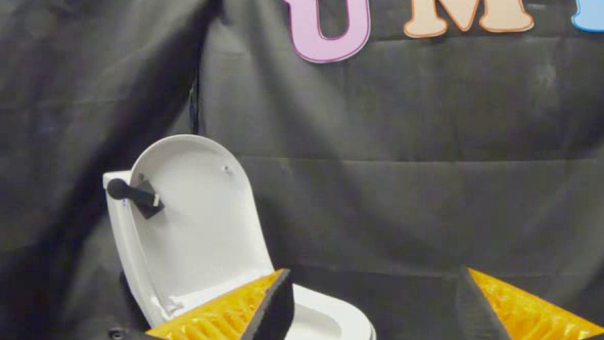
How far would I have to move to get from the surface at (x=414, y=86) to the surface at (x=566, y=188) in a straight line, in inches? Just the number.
20.1
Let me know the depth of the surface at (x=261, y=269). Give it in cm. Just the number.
84.8
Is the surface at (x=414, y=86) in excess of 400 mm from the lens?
yes
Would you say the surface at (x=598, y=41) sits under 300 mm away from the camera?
no
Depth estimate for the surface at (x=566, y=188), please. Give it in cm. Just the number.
65.7
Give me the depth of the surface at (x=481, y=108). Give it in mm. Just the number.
717
